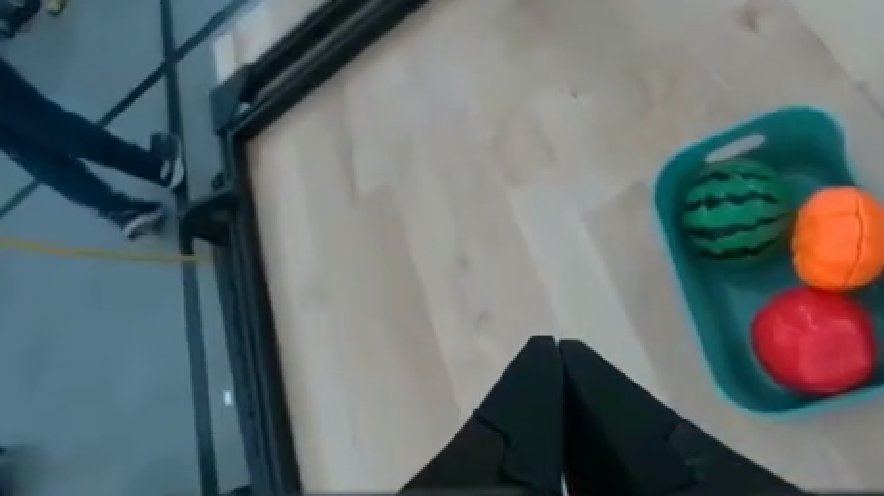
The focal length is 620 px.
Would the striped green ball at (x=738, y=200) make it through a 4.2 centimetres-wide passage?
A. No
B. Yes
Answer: A
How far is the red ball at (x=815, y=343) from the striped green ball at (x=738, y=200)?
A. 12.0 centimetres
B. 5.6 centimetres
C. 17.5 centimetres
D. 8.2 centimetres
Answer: D
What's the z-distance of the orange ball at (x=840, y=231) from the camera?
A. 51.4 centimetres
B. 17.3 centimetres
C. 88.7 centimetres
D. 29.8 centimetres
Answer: D
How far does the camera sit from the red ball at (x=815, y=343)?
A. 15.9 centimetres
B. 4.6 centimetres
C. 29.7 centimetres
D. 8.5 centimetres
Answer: C
